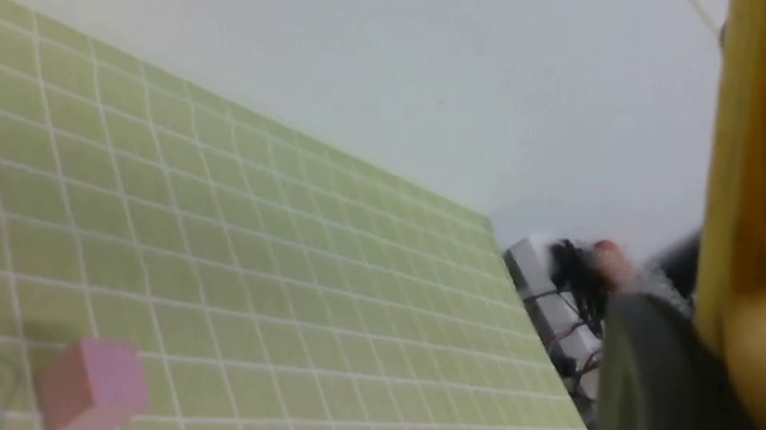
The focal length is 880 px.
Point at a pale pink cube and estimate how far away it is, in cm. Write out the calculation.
Position in the image: (89, 385)
Edge pixels: (38, 399), (143, 376)
Size in the image = √((143 - 38)² + (399 - 376)²) = 107 px
Actual size ≈ 5.6 cm
Distance = focal length × actual size / size in the image = 880 × 5.6 / 107 = 46.1 cm
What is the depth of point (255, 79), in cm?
74.8
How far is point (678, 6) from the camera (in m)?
0.853
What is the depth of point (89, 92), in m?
0.621
